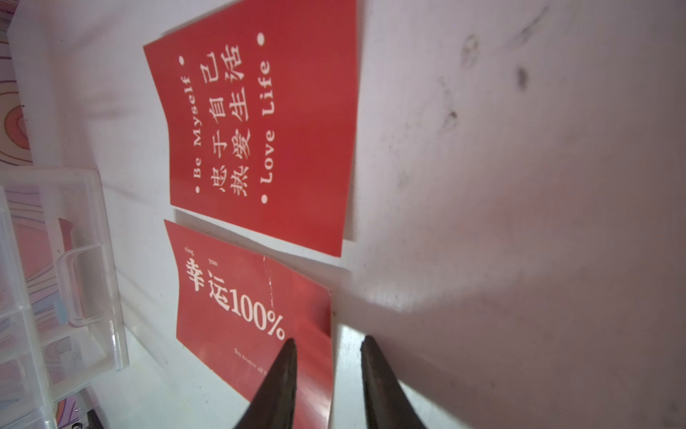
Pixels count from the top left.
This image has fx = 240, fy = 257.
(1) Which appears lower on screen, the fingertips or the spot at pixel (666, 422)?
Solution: the spot at pixel (666, 422)
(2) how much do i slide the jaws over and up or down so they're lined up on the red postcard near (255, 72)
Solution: left 3cm, up 9cm
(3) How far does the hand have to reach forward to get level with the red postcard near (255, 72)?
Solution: 6cm
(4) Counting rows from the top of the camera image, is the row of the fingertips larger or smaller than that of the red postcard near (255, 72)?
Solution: larger
